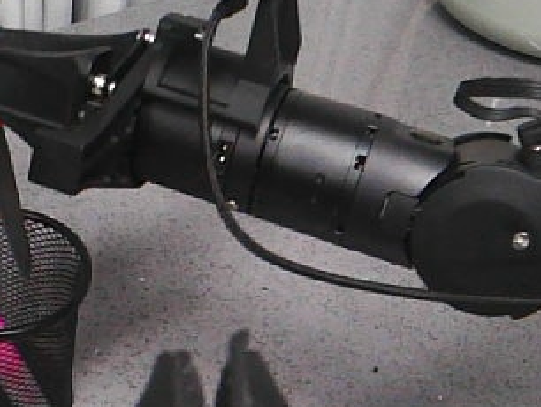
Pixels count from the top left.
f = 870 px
<question>How far away does the spot at pixel (421, 404) sit from the point where this was shot, in centimeters? Reply in plain English.</question>
<answer>About 51.8 cm.</answer>
<question>What's the depth to the spot at pixel (281, 363), in centimeters? Reply in plain English.</question>
<answer>It's roughly 52.0 cm from the lens.</answer>
<question>Give me the range from the camera to the spot at pixel (375, 406). (in centimeters) Reply in plain English.</question>
<answer>It's about 51.0 cm away.</answer>
